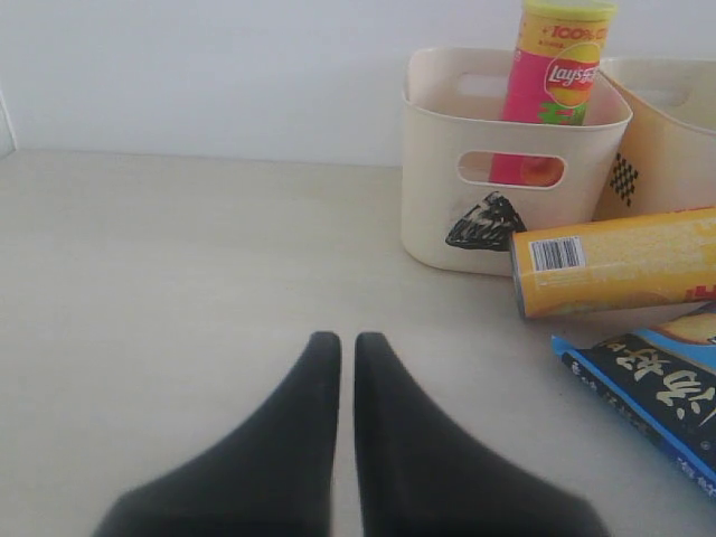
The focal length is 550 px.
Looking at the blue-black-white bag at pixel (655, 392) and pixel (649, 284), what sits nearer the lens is the blue-black-white bag at pixel (655, 392).
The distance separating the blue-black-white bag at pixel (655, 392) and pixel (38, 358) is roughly 391 millimeters.
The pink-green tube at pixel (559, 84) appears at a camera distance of 430 millimeters.
